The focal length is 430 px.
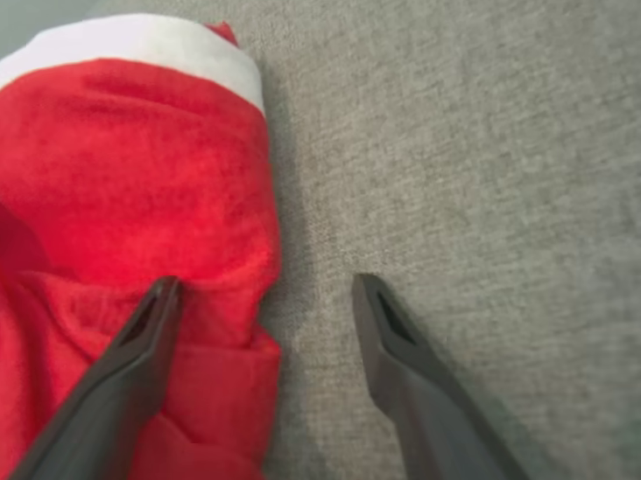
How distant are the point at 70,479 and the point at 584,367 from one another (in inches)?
3.23

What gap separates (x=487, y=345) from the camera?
0.08 meters

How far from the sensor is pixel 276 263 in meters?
0.10

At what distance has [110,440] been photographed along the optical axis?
63 millimetres

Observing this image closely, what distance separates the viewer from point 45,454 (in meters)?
0.06

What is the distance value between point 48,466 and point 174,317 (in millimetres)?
40

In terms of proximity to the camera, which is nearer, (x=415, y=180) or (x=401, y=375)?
(x=401, y=375)

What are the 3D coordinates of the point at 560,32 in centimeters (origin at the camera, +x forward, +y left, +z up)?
(9.5, -4.8, 4.2)

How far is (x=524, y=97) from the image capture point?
0.10 metres

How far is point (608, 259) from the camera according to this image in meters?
0.08

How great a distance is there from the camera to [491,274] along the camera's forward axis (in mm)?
87

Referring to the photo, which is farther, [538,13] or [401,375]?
[538,13]

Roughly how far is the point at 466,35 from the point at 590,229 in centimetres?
5.2

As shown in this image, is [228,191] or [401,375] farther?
[228,191]

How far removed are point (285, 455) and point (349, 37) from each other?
109mm

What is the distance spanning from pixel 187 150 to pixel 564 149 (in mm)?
78

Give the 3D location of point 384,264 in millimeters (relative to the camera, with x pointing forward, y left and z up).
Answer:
(98, -14, -5)

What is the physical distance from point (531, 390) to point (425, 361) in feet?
0.06

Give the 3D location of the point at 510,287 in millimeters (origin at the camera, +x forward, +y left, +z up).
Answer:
(85, -34, -9)

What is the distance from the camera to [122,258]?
107 mm

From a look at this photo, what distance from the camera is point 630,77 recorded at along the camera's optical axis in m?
0.09
